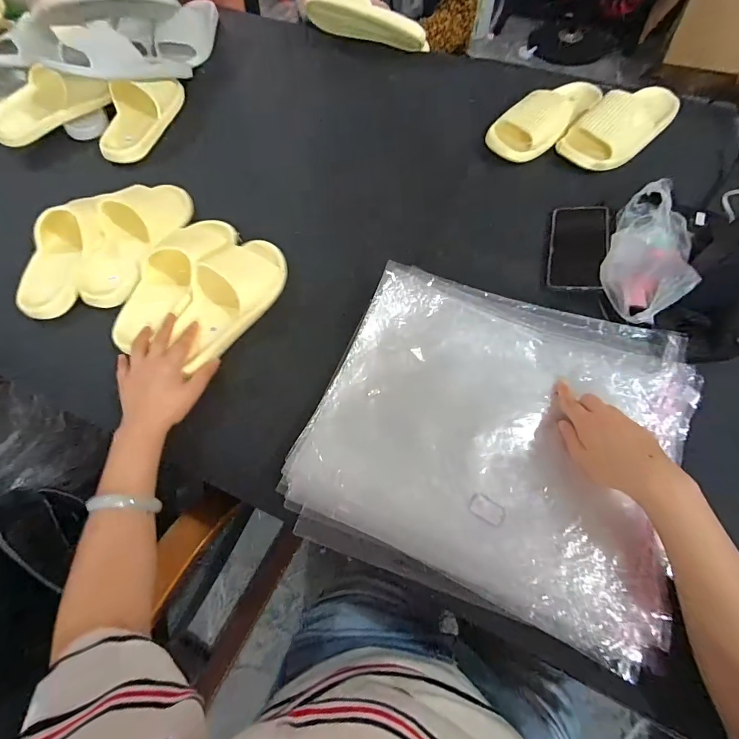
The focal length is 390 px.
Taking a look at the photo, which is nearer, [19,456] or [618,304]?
[618,304]

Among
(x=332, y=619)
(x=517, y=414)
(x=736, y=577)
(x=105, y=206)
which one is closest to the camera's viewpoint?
(x=736, y=577)

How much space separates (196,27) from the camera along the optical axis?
87.4 cm

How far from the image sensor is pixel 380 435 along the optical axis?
45.5 cm

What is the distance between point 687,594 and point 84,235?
869mm

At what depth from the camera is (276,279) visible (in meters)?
0.575

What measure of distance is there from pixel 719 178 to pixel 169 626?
1.246 m

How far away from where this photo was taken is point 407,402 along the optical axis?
0.473 metres

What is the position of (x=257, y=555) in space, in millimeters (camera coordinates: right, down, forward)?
(-338, 563, 1178)

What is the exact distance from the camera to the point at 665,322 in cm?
48.0

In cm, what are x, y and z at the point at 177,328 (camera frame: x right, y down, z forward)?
(-26.3, -5.6, 53.2)

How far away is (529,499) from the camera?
0.422 meters

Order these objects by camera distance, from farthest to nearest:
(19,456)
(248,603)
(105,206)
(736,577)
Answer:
(248,603) → (19,456) → (105,206) → (736,577)

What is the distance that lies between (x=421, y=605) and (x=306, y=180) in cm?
71.9

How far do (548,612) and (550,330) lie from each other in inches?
12.75

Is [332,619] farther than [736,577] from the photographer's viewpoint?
Yes

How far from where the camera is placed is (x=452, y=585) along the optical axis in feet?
1.302

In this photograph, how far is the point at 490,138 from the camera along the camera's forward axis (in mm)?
699

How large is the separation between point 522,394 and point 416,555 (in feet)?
0.758

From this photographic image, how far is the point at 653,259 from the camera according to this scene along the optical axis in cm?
48.9

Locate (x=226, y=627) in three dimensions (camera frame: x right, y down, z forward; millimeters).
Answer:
(-400, 723, 1087)

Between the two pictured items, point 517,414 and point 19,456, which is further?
point 19,456

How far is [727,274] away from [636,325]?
0.393 feet
